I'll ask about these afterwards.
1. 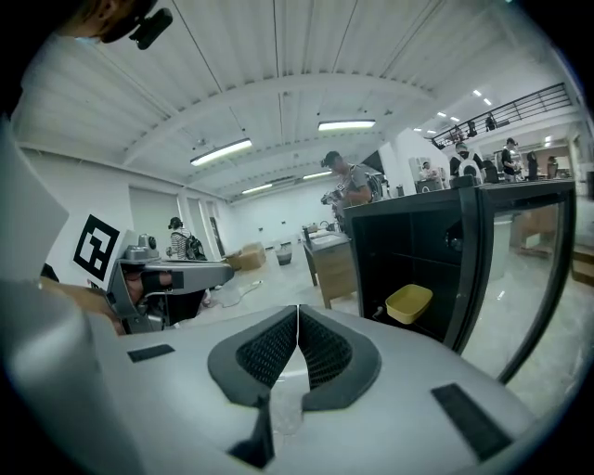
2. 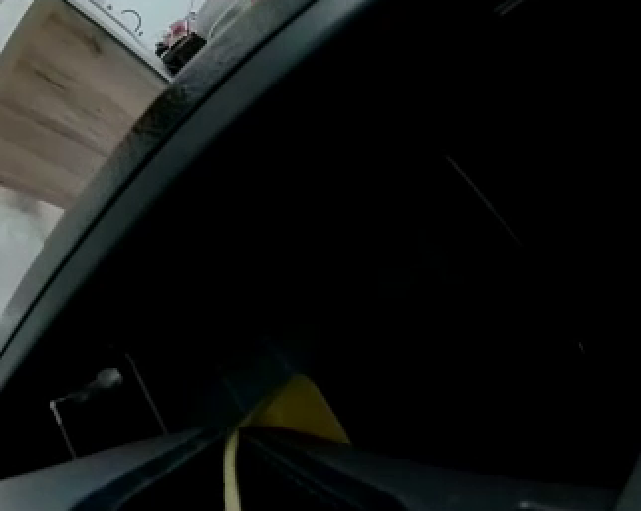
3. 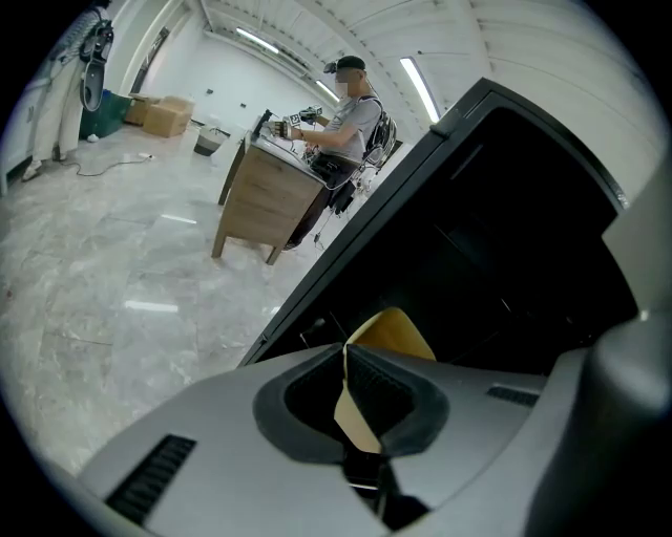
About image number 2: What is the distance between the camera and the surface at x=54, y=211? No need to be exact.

91 centimeters

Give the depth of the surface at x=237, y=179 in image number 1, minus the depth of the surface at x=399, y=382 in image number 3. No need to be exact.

425 centimeters

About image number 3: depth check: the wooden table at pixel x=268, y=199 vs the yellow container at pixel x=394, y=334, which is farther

The wooden table

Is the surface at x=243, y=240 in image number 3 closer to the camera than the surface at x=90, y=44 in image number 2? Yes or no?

No

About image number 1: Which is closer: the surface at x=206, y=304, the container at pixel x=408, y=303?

The container at pixel x=408, y=303

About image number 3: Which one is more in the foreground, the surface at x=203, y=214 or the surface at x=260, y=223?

The surface at x=260, y=223

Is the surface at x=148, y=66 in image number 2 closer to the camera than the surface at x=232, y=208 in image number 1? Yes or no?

Yes

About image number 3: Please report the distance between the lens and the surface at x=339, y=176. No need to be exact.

117 centimeters

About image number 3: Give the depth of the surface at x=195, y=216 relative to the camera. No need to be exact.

98 centimeters

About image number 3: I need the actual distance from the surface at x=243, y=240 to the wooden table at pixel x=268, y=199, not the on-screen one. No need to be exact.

56 centimeters

